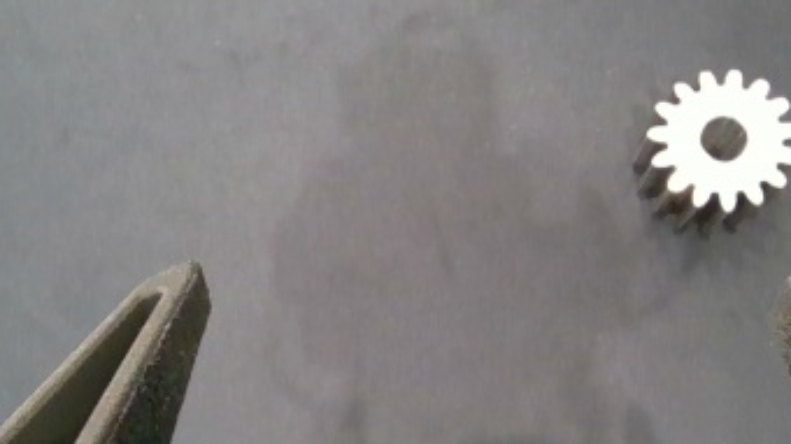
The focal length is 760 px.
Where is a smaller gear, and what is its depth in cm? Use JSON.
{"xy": [715, 154], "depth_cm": 27.6}
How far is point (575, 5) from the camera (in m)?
0.300
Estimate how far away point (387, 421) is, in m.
0.285
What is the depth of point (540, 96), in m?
0.296
